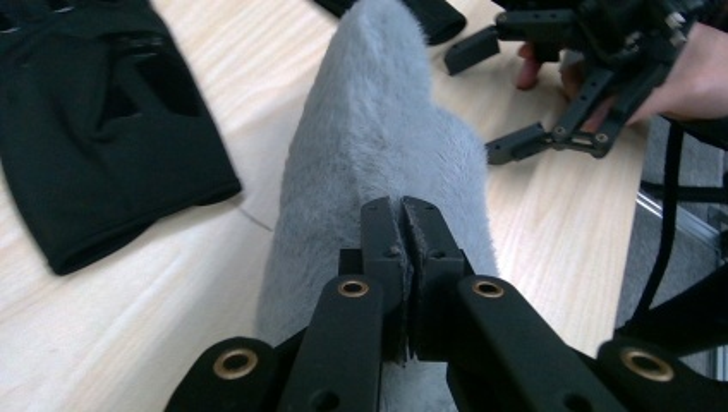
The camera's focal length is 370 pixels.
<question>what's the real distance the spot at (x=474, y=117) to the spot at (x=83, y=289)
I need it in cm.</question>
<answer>Roughly 26.0 cm in a straight line.</answer>
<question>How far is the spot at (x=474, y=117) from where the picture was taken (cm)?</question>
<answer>Looks like 28.0 cm.</answer>
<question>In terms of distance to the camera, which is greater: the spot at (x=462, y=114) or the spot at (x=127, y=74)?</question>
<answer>the spot at (x=462, y=114)</answer>
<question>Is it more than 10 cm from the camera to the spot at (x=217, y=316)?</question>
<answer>Yes</answer>
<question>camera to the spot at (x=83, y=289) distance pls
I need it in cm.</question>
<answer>Close to 16.6 cm.</answer>
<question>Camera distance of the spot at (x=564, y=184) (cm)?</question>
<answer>Close to 27.0 cm.</answer>
